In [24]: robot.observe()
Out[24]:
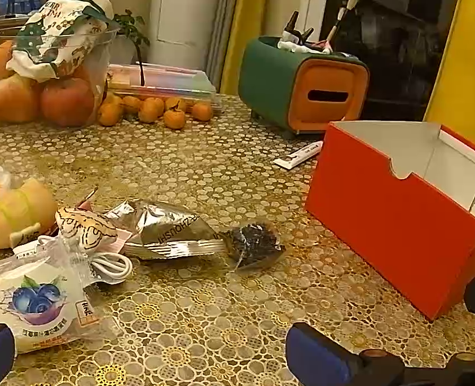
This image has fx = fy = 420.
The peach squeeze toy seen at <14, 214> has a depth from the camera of 12.4 inches.
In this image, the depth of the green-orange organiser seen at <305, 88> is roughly 25.7 inches.
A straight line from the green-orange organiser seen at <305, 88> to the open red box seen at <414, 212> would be 13.2 inches long.
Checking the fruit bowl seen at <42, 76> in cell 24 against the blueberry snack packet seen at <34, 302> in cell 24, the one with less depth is the blueberry snack packet.
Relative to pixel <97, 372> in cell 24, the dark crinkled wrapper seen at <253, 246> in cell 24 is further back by 5.1 inches.
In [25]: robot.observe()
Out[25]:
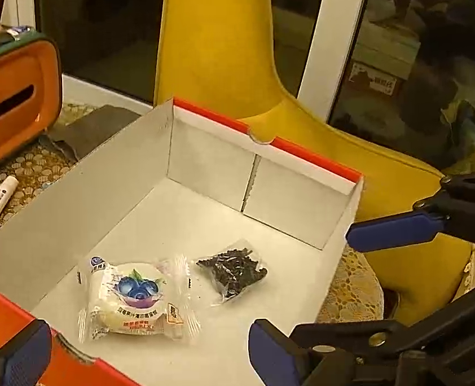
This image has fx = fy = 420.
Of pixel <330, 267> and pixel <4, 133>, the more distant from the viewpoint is pixel <4, 133>.
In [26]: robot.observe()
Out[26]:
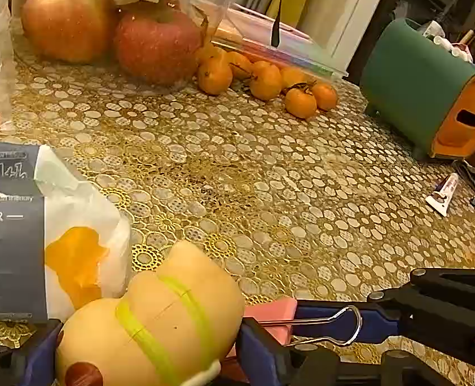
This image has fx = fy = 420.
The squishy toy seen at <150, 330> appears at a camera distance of 4.7 inches.
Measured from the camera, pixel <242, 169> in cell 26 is 12.6 inches away.
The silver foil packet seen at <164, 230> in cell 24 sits 13.7 inches from the camera.
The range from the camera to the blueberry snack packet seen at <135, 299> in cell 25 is 12.4 inches.
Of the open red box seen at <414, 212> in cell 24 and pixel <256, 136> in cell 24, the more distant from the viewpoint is pixel <256, 136> in cell 24.
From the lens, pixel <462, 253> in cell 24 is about 13.3 inches away.
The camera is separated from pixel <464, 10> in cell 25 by 38.2 inches.
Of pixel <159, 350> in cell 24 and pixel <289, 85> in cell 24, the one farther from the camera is pixel <289, 85> in cell 24.
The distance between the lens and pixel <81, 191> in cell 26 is 5.9 inches.
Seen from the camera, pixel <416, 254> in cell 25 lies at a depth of 28.4 inches.
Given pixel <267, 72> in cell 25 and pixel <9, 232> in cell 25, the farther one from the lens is pixel <267, 72> in cell 25.
